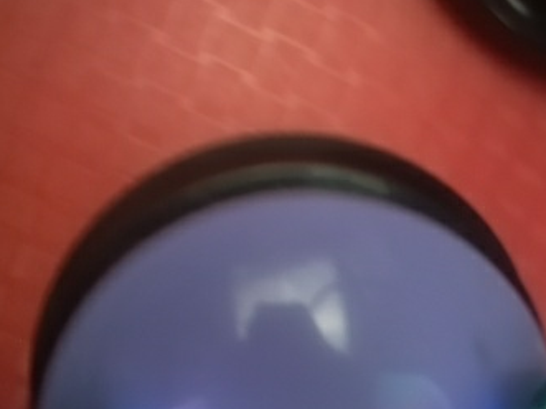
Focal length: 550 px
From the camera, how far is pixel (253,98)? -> 9.9 centimetres
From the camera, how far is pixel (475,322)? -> 6.5 centimetres
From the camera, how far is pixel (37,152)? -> 9.8 centimetres
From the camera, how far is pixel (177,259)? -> 6.5 centimetres
